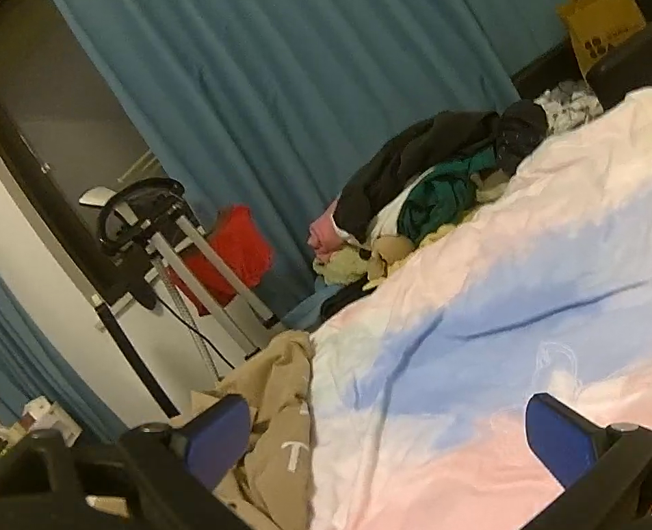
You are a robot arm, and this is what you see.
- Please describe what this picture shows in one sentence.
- The picture shows a tilted view of a bedroom, with a pastel-coloured cover on a bed, a pile of clothes beside it, blue curtains, and an open gripper in the foreground.
- Tell me the distance from the camera to point <536, 294>. A rough figure will do.
- 0.4 m
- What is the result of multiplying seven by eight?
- Fifty-six
- From where this photo was taken, how far away is the yellow paper bag located at <600, 27>? A rough figure will do.
- 1.3 m
- Find the distance between point <384, 186> and the camera. A rough figure will do.
- 1.3 m
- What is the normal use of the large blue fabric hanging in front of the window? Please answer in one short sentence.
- It is a curtain, normally used to block light and provide privacy.
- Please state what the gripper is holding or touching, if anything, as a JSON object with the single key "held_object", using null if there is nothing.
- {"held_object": null}
